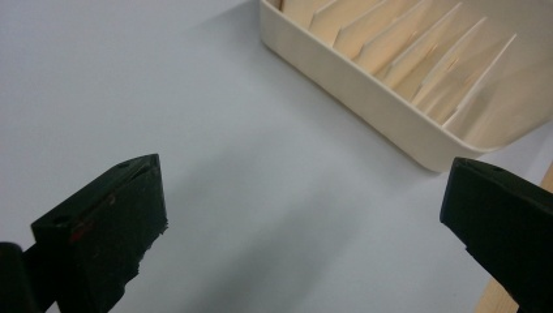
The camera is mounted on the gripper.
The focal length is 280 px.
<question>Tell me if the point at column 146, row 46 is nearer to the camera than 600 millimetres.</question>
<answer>Yes</answer>
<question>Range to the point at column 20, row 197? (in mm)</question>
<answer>The camera is separated from the point at column 20, row 197 by 184 millimetres.</answer>
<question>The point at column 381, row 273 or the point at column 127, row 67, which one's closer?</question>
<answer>Checking the point at column 127, row 67 against the point at column 381, row 273, the one with less depth is the point at column 381, row 273.</answer>
